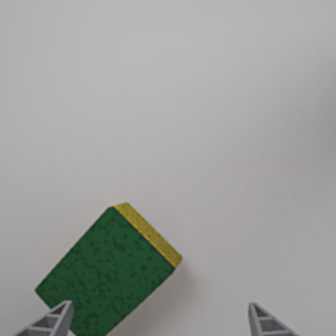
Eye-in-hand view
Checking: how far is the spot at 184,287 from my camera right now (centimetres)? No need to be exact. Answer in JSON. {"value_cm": 25}
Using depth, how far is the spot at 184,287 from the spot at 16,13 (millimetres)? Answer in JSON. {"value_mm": 261}
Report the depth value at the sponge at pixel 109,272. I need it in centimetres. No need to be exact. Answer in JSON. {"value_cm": 23}
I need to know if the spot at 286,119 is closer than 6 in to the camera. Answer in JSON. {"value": false}
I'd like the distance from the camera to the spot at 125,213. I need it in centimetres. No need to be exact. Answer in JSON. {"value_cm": 24}
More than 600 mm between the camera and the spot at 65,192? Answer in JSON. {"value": false}
